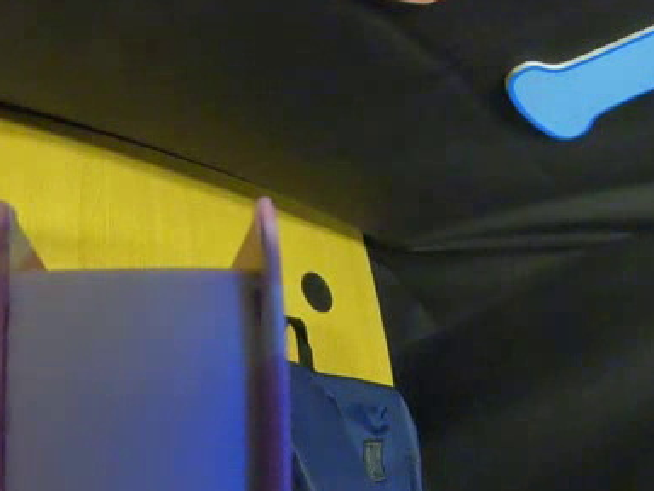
**Question:** Distance of the spot at pixel (167, 316) from the lens? In cm, please.
**Answer:** 8.1 centimetres

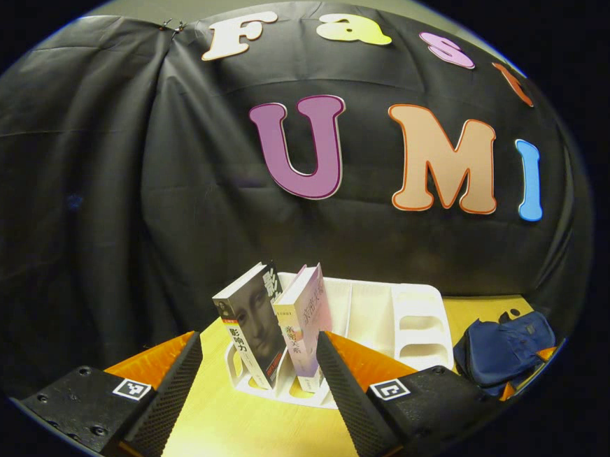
**Question:** Distance of the dark book located at (250, 323) from the lens? In cm, please.
**Answer:** 28.5 centimetres

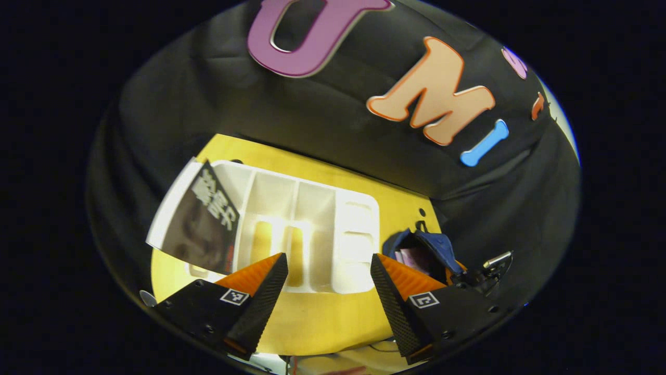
**Question:** Distance of the white bookshelf located at (302, 229) from the lens? In cm, please.
**Answer:** 43.6 centimetres

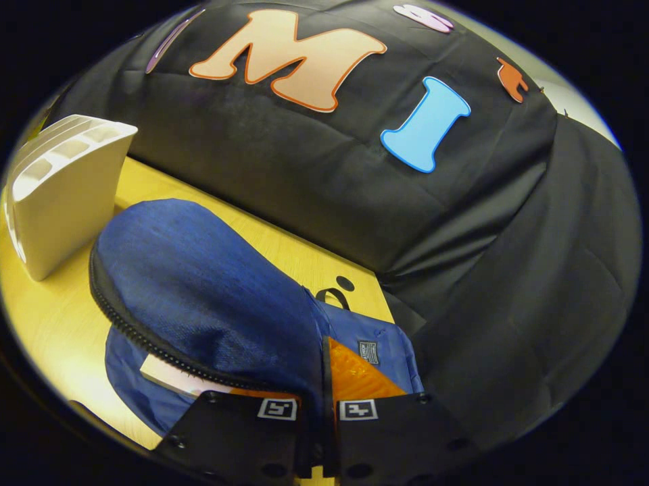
**Question:** Distance of the spot at pixel (497, 289) from the lens? In cm, please.
**Answer:** 54.6 centimetres

